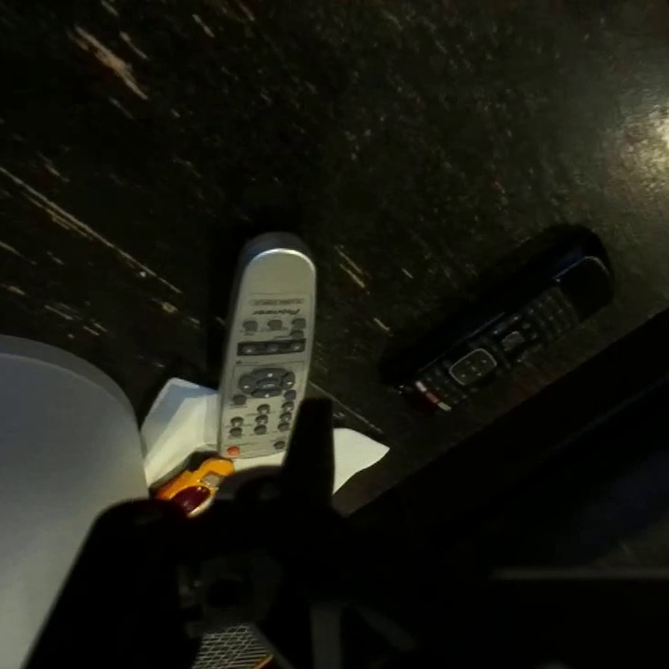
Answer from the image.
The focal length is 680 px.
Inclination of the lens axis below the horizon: 44°
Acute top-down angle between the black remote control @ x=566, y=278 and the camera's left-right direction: 38°
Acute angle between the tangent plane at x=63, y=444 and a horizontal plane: 90°
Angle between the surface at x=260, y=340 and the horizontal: 2°
